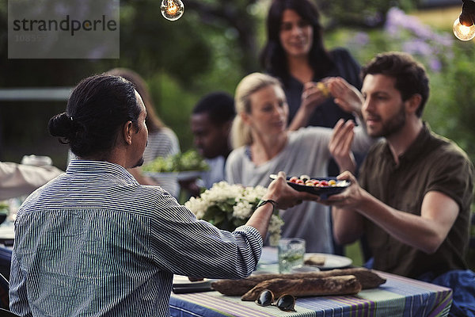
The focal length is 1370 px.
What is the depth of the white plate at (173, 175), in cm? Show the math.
Edge pixels: (148, 175), (201, 174)
Physical span ≈ 33.5 cm
Span in pixels = √((201 - 148)² + (175 - 174)²) = 53 px
Depth = focal length · physical span / span in pixels = 1370 · 33.5 / 53 = 865.9 cm
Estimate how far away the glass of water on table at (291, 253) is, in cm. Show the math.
Edge pixels: (289, 238), (289, 272)
Physical span ≈ 14.8 cm
Span in pixels = 272 - 238 = 34 px
Depth = focal length · physical span / span in pixels = 1370 · 14.8 / 34 = 596.4 cm
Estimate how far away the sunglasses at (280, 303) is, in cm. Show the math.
Edge pixels: (255, 301), (295, 310)
Physical span ≈ 14.6 cm
Span in pixels = √((295 - 255)² + (310 - 301)²) = 41 px
Depth = focal length · physical span / span in pixels = 1370 · 14.6 / 41 = 487.9 cm
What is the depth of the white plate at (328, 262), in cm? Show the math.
Edge pixels: (304, 259), (352, 264)
Physical span ≈ 21.8 cm
Span in pixels = √((352 - 304)² + (264 - 259)²) = 48 px
Depth = focal length · physical span / span in pixels = 1370 · 21.8 / 48 = 622.2 cm
